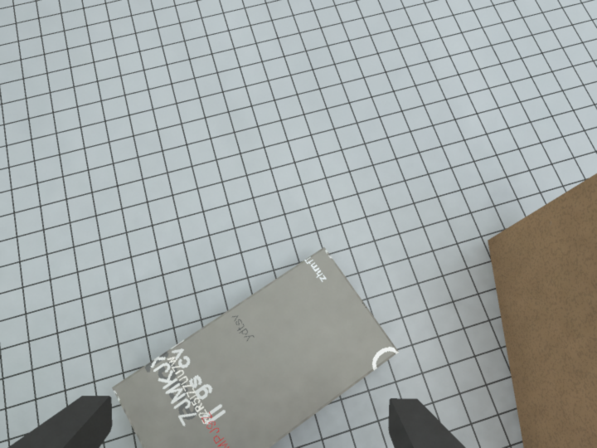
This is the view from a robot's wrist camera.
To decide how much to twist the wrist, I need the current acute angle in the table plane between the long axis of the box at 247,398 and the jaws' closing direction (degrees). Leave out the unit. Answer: 35
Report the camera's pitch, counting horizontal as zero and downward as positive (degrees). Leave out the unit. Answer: 73
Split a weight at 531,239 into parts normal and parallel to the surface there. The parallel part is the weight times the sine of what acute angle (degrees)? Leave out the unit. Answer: 90
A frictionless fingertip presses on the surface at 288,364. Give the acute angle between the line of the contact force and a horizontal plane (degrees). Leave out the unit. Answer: 90
